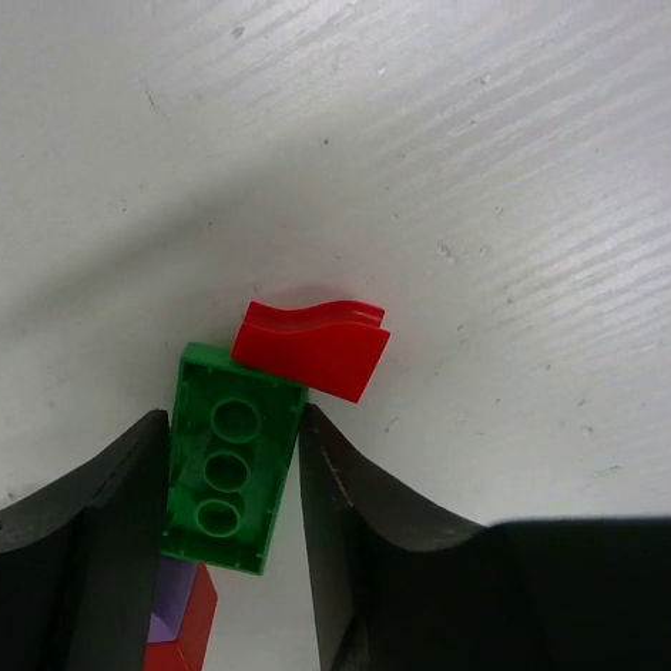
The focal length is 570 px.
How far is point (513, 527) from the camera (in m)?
0.03
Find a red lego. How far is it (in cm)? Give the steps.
Pixel: (326, 348)
Edges: (247, 314), (379, 358)
Apparent span = sqrt((379 - 247)^2 + (358 - 314)^2) = 139 px
True span ≈ 3.2 cm
Depth = focal length * true span / apparent span = 570 * 3.2 / 139 = 13.1 cm
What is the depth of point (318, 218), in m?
0.13
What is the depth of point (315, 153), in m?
0.12
